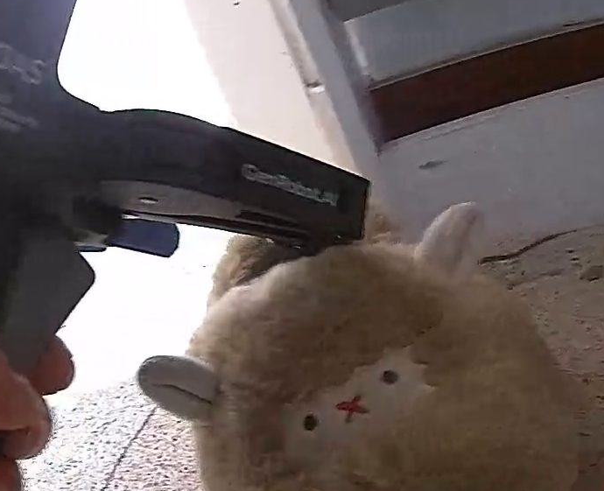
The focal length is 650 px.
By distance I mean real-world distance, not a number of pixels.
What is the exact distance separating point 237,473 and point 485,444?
0.053 m

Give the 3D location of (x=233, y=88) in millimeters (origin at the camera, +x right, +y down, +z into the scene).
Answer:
(-52, -114, 468)

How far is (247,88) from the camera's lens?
18.42 inches

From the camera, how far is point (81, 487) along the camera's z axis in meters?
0.339

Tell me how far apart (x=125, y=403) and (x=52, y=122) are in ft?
0.931

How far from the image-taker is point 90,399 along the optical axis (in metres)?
0.416

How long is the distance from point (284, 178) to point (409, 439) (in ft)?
0.268

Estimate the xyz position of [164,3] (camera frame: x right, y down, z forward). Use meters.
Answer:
(-0.103, -0.175, 0.442)

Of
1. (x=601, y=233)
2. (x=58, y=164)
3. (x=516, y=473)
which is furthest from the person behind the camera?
(x=601, y=233)

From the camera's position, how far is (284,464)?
0.133m

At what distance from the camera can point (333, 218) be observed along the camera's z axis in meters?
0.185

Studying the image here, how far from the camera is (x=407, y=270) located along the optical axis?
0.145 meters

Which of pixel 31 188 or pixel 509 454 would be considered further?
pixel 31 188

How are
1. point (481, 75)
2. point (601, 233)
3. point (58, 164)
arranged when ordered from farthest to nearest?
point (481, 75), point (601, 233), point (58, 164)

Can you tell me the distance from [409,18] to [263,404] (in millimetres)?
364

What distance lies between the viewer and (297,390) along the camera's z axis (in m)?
0.139

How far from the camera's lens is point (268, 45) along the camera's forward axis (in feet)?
1.483

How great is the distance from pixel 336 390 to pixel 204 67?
1.242ft

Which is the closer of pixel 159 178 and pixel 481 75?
pixel 159 178

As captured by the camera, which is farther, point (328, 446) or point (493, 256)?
point (493, 256)

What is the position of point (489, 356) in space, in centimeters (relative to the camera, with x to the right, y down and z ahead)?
(4.0, 2.3, 13.4)

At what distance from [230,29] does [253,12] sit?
19 mm

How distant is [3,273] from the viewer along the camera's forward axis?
0.505 ft
